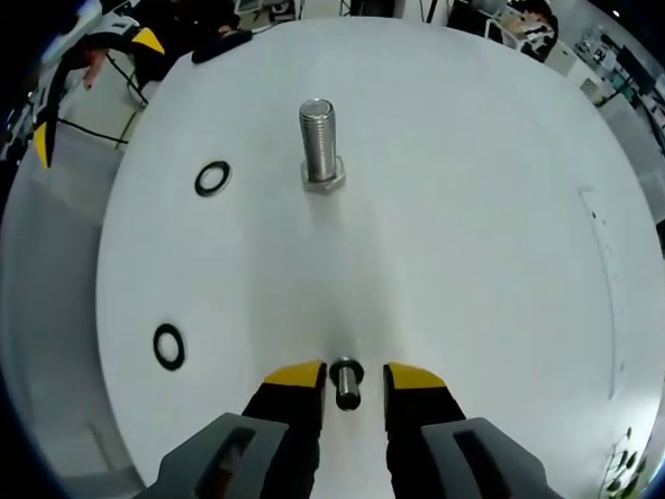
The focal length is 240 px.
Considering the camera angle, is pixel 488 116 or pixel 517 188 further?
pixel 488 116

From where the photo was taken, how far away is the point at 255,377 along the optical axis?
13.0 centimetres

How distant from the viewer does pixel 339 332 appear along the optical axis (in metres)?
0.14

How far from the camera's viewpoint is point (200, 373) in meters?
0.13

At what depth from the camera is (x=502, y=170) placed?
173 mm

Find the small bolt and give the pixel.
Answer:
(345, 382)

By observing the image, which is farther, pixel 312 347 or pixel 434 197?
pixel 434 197

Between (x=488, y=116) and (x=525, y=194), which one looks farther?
(x=488, y=116)

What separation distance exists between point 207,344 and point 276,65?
1.015 feet

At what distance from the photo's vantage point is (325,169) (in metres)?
0.15

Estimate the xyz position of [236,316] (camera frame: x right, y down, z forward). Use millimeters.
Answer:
(-63, 43, 142)

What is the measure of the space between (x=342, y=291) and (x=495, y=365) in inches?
4.87

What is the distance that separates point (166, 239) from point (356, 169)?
162 millimetres

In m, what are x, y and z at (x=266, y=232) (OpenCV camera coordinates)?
(-0.045, -0.012, 0.159)

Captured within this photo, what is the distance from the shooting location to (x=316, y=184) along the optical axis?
6.30 inches

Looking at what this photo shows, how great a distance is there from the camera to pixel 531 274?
14.3cm

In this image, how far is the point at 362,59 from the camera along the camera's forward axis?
0.23 metres

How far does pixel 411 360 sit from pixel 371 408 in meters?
0.04
